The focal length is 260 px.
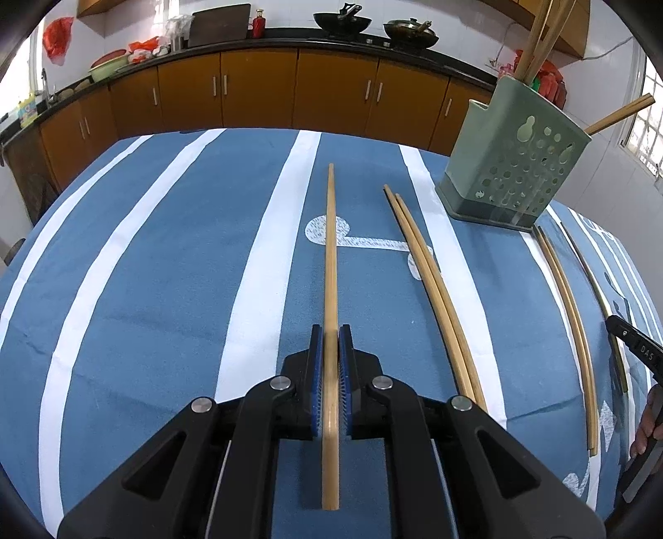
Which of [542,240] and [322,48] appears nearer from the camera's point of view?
[542,240]

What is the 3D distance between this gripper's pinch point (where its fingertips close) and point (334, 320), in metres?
0.009

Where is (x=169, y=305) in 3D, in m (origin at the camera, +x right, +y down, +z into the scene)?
(-0.096, 0.022, 0.130)

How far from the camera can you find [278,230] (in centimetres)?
18.0

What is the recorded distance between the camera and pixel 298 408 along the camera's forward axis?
6.6 cm

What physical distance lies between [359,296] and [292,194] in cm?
11.1

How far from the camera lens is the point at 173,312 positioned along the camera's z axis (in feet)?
0.421

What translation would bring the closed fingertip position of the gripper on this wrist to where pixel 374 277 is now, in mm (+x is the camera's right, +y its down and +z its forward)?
(29, -30, 33)

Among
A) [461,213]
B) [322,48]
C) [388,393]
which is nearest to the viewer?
[388,393]

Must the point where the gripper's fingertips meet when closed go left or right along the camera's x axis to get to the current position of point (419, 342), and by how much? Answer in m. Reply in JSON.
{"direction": "right", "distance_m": 0.051}

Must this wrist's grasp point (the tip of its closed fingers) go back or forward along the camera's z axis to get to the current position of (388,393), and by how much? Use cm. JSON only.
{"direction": "back", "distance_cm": 6.1}

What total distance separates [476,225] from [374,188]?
10.9cm

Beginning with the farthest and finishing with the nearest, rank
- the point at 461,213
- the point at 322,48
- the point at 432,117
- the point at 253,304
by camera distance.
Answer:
the point at 432,117 → the point at 322,48 → the point at 461,213 → the point at 253,304

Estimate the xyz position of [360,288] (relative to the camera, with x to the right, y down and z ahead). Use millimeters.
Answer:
(18, 12, 157)

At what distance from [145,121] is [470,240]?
1.666 metres

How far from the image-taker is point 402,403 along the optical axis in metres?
0.064

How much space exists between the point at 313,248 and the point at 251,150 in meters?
0.164

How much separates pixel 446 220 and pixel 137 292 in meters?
0.255

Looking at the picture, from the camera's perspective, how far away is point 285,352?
12.5 centimetres

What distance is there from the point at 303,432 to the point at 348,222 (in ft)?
0.519

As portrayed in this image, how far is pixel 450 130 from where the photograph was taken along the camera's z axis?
118.1 centimetres

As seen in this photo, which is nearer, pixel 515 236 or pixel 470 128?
pixel 470 128

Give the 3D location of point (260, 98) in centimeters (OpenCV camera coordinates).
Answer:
(-34.9, -85.6, 104.4)

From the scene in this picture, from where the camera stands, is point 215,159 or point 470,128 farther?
point 215,159

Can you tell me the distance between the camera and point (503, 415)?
0.108m

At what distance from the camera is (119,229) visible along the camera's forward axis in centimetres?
16.2

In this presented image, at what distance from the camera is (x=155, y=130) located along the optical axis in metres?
1.066
